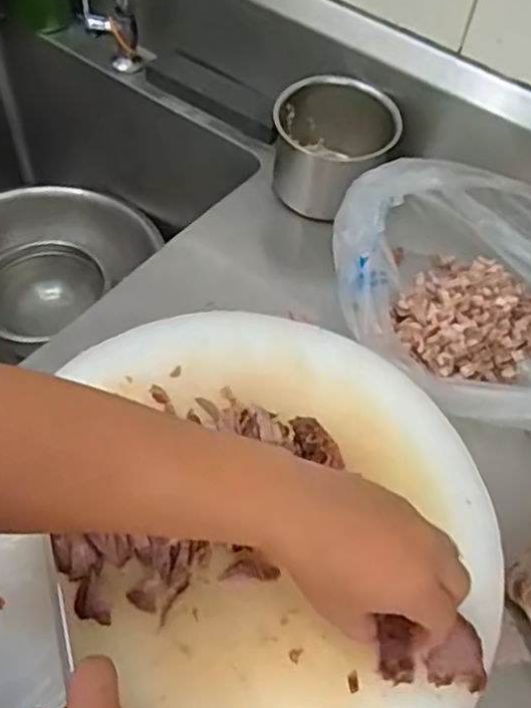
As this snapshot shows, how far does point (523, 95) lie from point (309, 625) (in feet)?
1.842

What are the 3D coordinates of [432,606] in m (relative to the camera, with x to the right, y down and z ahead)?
(0.090, 0.135, 0.364)

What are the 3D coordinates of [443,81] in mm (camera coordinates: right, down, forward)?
(192, -293, 723)

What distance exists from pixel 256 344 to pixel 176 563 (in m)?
0.187

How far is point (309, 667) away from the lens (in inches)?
16.20

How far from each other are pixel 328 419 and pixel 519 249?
334mm

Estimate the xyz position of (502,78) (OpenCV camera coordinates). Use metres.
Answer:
(0.244, -0.284, 0.693)

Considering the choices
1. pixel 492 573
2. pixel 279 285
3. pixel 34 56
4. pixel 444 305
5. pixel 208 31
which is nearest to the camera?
pixel 492 573

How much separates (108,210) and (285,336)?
0.651 m

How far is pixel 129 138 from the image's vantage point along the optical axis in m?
1.170

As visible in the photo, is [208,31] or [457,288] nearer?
[457,288]

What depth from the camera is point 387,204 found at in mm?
608

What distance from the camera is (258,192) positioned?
78.3 cm

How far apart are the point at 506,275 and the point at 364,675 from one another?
45.7 centimetres

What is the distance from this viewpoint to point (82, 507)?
0.310 meters

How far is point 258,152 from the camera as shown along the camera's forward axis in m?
0.847

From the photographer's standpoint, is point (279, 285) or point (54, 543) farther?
point (279, 285)

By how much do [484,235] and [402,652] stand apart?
469 millimetres

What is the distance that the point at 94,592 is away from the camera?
416mm

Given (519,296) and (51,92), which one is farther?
(51,92)

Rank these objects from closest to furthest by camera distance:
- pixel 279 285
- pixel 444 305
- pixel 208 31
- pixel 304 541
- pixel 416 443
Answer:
pixel 304 541 < pixel 416 443 < pixel 444 305 < pixel 279 285 < pixel 208 31

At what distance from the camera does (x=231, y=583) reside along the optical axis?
44.1cm

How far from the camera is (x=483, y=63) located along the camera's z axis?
0.698 meters
